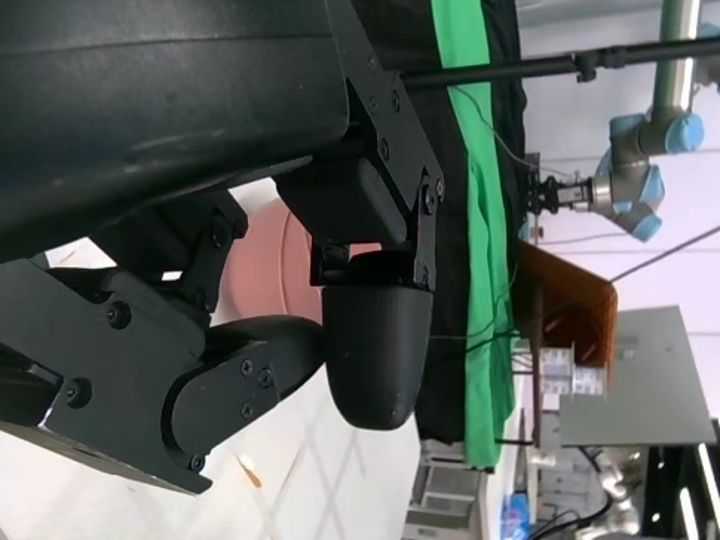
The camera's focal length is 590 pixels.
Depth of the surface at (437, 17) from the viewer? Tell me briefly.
About 819 millimetres from the camera.
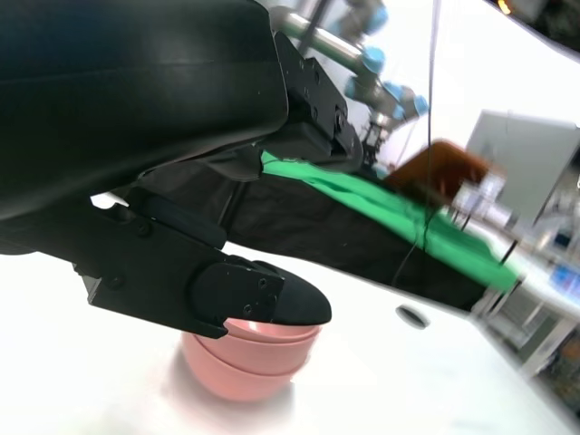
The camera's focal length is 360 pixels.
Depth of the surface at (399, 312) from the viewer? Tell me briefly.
About 632 millimetres from the camera.
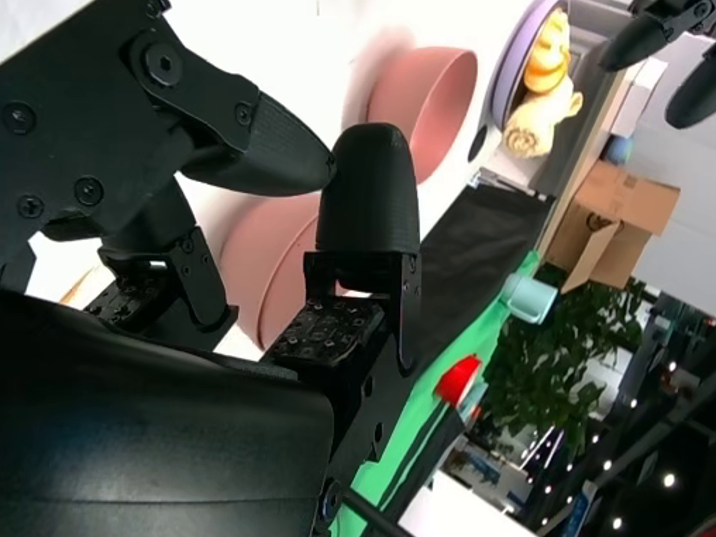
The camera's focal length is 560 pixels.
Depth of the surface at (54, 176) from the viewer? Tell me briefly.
About 68 millimetres from the camera.
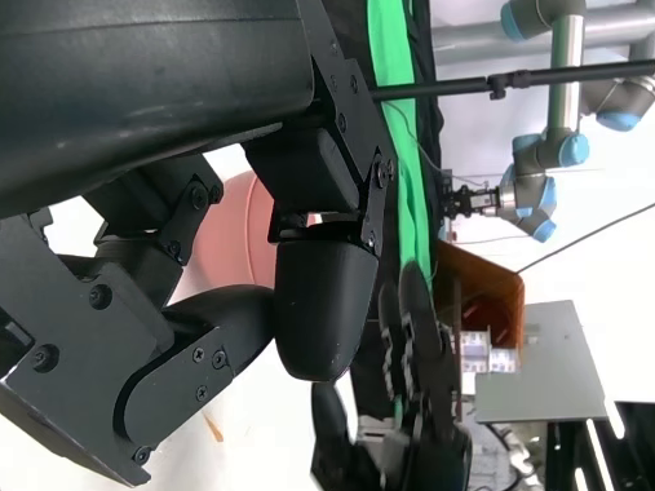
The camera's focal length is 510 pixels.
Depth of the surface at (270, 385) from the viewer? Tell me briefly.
About 525 millimetres from the camera.
